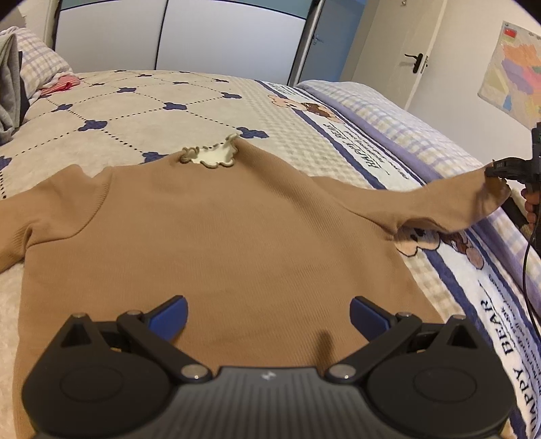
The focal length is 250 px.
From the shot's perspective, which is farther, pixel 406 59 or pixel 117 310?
pixel 406 59

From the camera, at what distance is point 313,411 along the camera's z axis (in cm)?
4.6

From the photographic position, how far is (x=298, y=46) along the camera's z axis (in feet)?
4.230

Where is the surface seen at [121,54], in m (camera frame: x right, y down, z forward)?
(-0.878, -1.094, 1.015)

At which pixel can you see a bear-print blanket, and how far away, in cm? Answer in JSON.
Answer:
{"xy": [450, 287], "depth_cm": 25.1}

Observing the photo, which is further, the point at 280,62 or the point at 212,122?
the point at 280,62

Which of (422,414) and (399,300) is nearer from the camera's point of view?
(422,414)

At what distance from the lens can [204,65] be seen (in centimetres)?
123.2

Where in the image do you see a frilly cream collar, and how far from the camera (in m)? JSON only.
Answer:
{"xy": [213, 156], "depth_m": 0.316}

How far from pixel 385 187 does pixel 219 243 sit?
1.071 ft

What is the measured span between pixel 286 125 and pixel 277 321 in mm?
483

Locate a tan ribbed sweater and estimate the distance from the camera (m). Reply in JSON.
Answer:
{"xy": [216, 236], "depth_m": 0.215}

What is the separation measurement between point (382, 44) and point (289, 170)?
2.251 metres

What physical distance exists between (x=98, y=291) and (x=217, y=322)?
8.6 centimetres

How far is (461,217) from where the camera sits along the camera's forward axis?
28.6 cm

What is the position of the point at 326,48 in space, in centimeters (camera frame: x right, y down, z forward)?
(70.5, -230.7, 237.4)

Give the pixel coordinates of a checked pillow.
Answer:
(30, 68)

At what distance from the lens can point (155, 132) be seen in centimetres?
37.1

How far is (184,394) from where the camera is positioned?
49 mm

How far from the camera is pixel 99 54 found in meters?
0.952

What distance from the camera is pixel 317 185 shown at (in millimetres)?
300
